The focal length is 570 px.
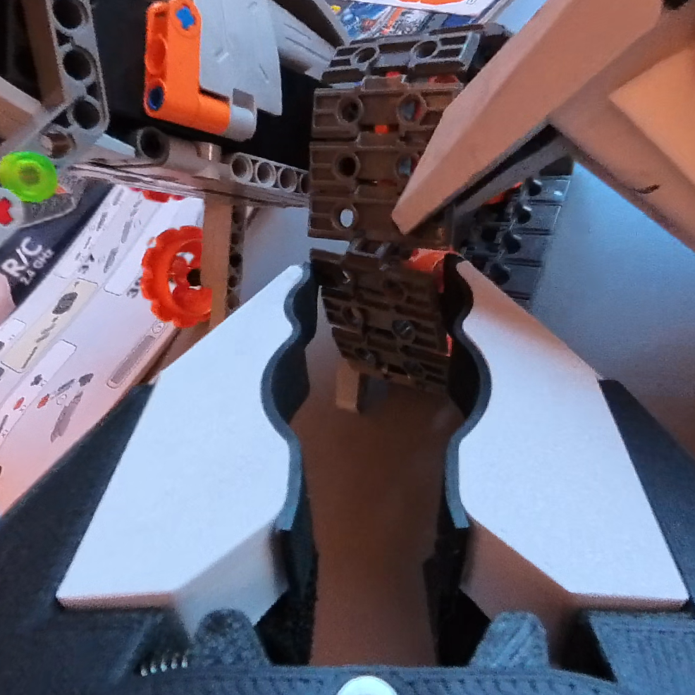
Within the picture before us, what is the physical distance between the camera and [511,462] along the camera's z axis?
79 millimetres

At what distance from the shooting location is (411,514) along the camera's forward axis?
16.2 centimetres

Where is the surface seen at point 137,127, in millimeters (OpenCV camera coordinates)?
(-42, -45, 117)

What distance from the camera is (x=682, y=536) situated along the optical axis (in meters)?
0.068

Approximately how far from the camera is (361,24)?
29.9 cm

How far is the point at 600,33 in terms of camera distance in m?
0.083

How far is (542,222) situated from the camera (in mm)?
178

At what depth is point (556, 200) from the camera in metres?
0.182

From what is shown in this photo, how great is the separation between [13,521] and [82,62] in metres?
0.079

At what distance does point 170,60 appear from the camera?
108 millimetres

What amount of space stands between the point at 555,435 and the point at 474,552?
23 millimetres

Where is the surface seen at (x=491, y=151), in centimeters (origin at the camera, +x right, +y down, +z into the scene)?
(2.8, -3.7, 10.2)

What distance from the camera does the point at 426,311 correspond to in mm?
133

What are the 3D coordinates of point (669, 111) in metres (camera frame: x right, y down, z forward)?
(0.053, -0.039, 0.087)
